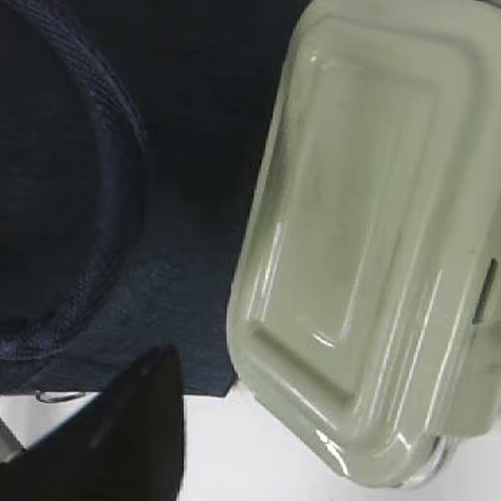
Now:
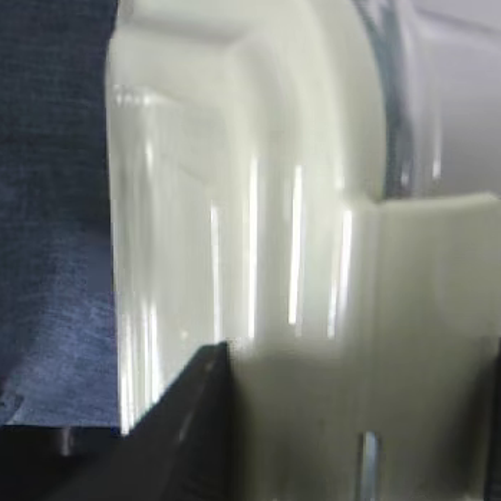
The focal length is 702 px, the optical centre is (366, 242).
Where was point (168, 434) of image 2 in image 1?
on the gripper
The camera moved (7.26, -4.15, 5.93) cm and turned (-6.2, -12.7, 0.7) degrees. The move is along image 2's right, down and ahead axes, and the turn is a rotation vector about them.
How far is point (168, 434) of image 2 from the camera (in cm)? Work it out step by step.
Same point in image 1: it moves with the camera, so can't triangulate
Estimated depth: about 8.7 cm
